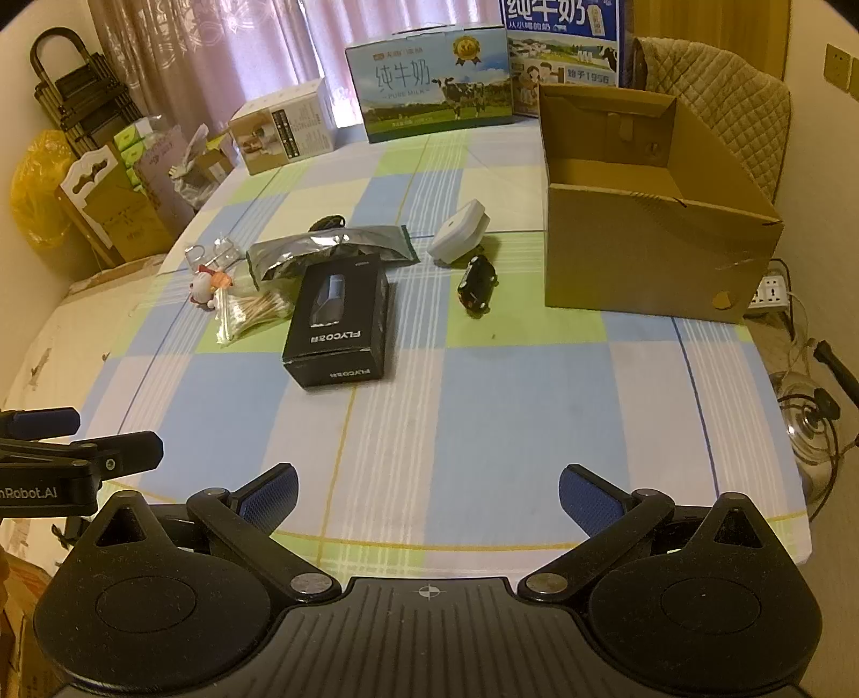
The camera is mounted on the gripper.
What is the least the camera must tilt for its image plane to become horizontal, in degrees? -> 39°
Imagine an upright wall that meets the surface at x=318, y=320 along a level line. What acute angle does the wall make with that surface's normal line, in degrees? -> 1°
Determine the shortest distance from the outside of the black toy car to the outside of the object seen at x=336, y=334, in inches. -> 2.5 inches
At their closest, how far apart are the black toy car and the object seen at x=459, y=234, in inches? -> 0.6 inches
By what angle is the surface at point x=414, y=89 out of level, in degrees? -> 89°
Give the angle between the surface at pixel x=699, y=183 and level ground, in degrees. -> 88°
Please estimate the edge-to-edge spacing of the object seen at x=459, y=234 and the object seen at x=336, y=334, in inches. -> 2.3 inches
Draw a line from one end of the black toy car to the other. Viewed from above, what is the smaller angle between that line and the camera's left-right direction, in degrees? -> 70°
